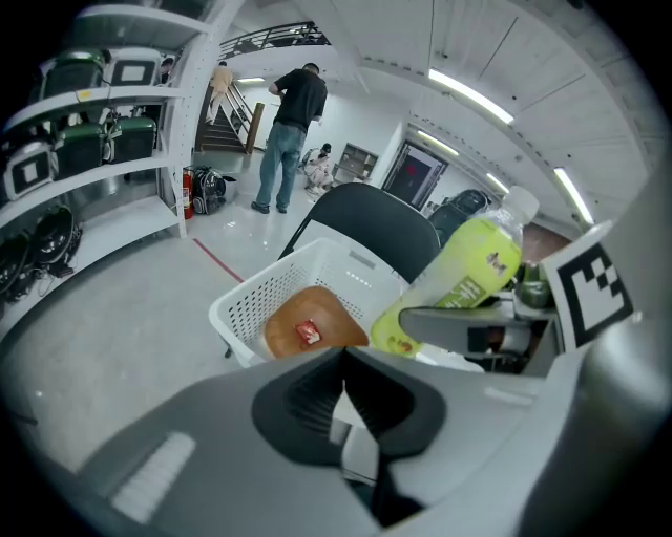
How far is the spot at (267, 197) from where the picture was taken (millimeters)? Tell me briefly.
Answer:
1555 millimeters.
Distance from the spot at (249, 271) to the spot at (267, 197) (millimeters)? Answer in a sentence.
Answer:
The distance is about 975 millimeters.
From where the camera is, is the spot at (297, 343) the more distant one compared to the spot at (313, 290)?
Answer:
no
From the camera, how far is the spot at (288, 172) (millimeters)? Tell me briefly.
Answer:
1516 millimeters, roughly.
i need the depth for the spot at (249, 271)
Give it in millimeters. Tell me briefly.
Answer:
1017 millimeters.
